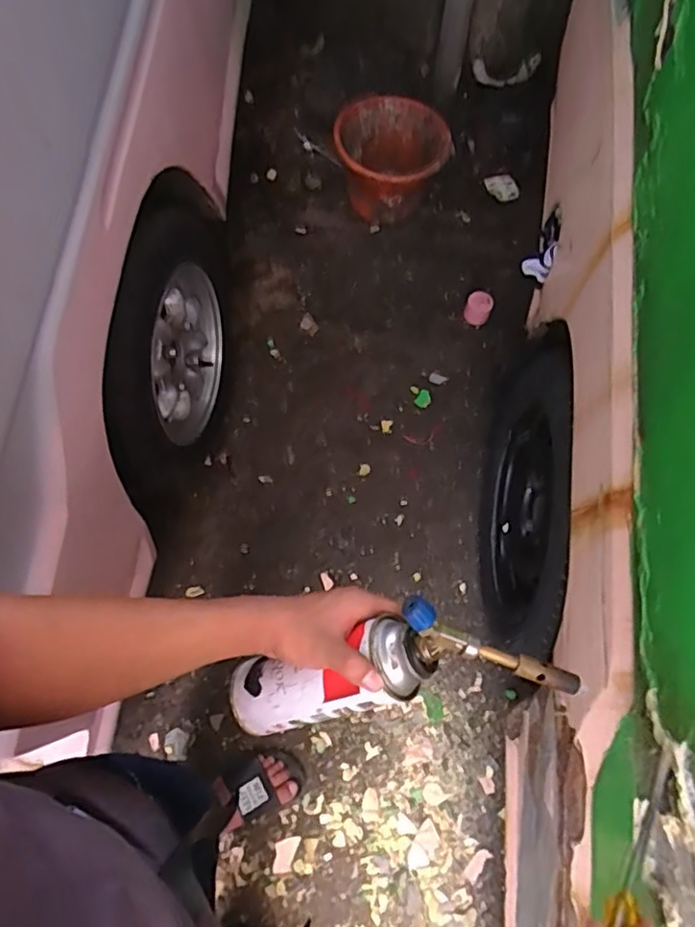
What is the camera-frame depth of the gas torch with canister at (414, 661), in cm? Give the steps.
Edge pixels: (235, 722), (577, 676)
Real size parallel to the image plane ≈ 27.0 cm
Apparent size = √((577 - 235)² + (722 - 676)²) = 345 px
Focal length ≈ 610 px
Distance from the camera = focal length · real size / apparent size = 610 · 27.0 / 345 = 47.7 cm
